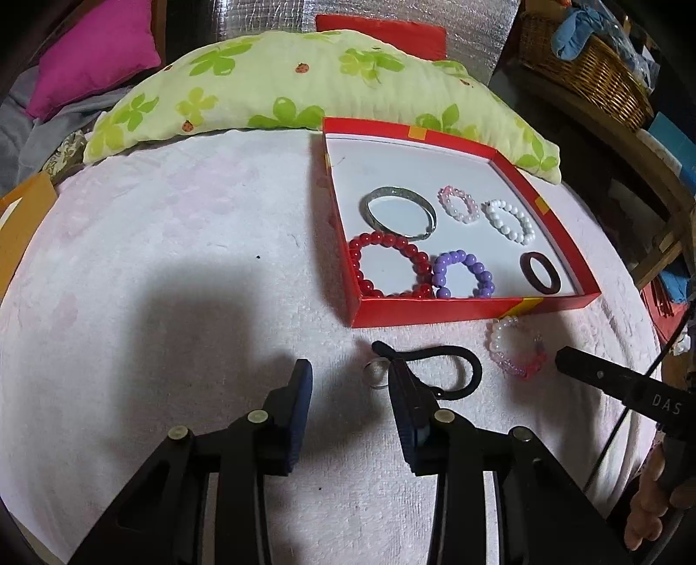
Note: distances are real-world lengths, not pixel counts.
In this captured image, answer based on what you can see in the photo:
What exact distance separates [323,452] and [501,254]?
0.21 metres

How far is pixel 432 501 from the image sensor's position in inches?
4.20

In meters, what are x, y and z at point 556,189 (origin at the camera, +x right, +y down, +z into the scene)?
(0.439, -0.230, 0.400)

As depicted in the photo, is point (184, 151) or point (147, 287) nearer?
point (147, 287)

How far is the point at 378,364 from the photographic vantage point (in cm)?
14.6

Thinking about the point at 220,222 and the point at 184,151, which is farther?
the point at 184,151

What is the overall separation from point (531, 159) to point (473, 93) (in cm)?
16.7

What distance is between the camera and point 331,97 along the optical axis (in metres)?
0.28

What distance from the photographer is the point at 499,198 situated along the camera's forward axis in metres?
0.27

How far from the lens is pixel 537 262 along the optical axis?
0.22 m

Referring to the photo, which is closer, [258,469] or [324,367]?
[258,469]

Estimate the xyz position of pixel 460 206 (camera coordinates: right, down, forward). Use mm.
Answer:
(112, -92, 239)

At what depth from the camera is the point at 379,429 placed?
12.7 centimetres

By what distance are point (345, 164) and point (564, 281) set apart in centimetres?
26.4

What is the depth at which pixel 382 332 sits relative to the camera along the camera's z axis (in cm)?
15.6

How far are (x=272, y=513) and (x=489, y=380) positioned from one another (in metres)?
0.15

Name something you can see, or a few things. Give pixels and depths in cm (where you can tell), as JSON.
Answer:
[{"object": "red tray", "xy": [460, 313], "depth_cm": 15.5}, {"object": "silver bangle", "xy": [400, 213]}, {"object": "orange box", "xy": [21, 226]}, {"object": "pink-and-clear bead bracelet", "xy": [515, 347]}, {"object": "ring", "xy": [364, 369]}, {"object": "wicker basket", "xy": [587, 70]}]

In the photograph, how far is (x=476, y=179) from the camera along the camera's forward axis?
0.28 meters
